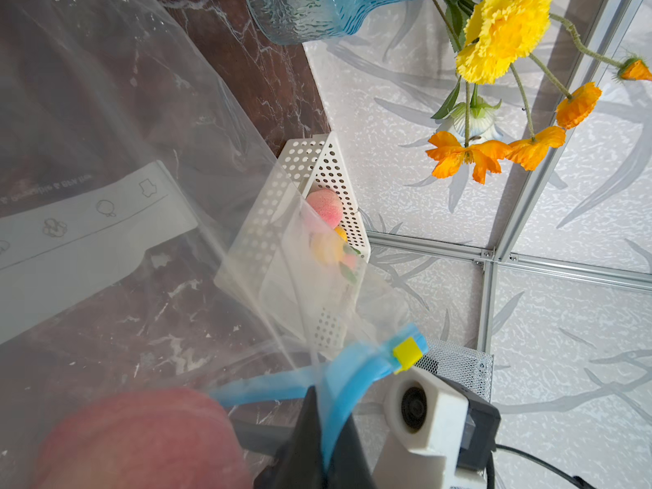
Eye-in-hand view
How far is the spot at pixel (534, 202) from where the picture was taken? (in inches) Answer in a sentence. The distance between the camera and the spot at pixel (534, 202) comes out to 21.7in.
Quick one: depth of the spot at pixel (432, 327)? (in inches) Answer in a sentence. The spot at pixel (432, 327) is at a depth of 30.7in.
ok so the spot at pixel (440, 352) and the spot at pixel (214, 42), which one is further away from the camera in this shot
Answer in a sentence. Of the spot at pixel (440, 352) and the spot at pixel (214, 42), the camera is farther from the spot at pixel (440, 352).
